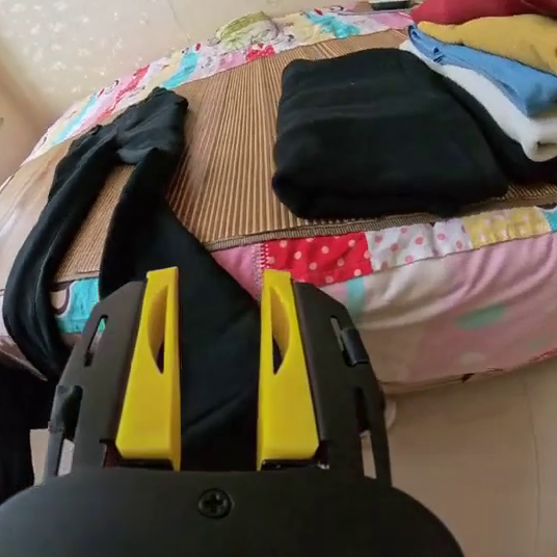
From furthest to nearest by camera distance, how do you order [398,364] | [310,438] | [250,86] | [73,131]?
[73,131]
[250,86]
[398,364]
[310,438]

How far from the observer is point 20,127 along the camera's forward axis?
142.2 cm

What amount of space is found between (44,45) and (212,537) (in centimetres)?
239.5

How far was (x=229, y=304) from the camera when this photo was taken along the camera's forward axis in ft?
0.992

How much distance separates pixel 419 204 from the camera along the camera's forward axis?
303 mm

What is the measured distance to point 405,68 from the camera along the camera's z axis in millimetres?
385

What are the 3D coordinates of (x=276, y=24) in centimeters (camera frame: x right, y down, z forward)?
(6.4, -127.1, 116.1)

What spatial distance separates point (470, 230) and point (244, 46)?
1.266 meters

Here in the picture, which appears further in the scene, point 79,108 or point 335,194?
point 79,108

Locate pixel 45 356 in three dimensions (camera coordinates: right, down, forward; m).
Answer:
(-0.417, 0.147, 0.406)

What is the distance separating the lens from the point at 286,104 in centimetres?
43.3

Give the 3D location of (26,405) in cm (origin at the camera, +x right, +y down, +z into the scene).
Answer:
(-61.5, 32.9, 50.6)

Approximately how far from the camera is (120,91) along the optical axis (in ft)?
3.956

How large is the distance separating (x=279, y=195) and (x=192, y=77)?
97.0 centimetres

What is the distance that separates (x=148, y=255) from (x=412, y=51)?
0.565 meters

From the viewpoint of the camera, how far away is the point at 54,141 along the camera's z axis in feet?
3.531

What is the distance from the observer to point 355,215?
0.323 meters

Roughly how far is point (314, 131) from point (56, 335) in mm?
494

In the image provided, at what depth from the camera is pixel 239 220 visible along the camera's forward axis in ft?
1.209

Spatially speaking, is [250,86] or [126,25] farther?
[126,25]

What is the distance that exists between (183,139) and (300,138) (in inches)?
14.46

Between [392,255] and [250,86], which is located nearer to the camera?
[392,255]

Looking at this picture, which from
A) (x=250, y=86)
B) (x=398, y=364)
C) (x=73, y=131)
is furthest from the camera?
(x=73, y=131)
